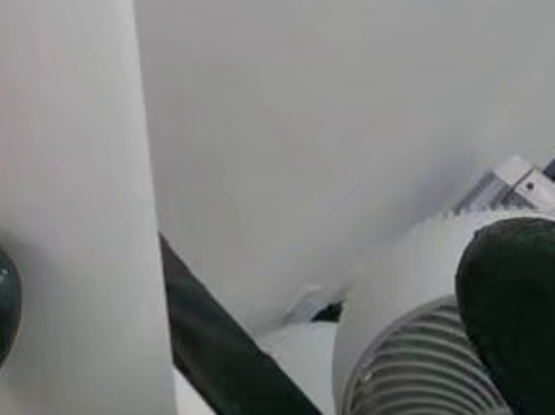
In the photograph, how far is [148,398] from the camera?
10.9 cm

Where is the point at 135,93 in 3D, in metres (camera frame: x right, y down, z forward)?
(-0.019, -0.015, 0.104)

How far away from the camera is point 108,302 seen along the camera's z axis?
4.03 inches

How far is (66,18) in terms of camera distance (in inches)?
3.66

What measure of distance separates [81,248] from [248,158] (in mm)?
795

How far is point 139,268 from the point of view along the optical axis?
0.106 meters

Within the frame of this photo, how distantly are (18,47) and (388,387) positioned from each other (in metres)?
0.553

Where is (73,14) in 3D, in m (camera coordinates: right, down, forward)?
(-0.025, -0.023, 0.093)

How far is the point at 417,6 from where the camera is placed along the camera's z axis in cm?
90.1

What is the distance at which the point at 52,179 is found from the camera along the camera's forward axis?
96 millimetres

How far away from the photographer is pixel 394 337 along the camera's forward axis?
59.9cm

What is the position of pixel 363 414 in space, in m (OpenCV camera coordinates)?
(0.066, 0.160, 0.616)

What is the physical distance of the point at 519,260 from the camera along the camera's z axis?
9.2 centimetres

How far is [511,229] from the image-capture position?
9.6cm
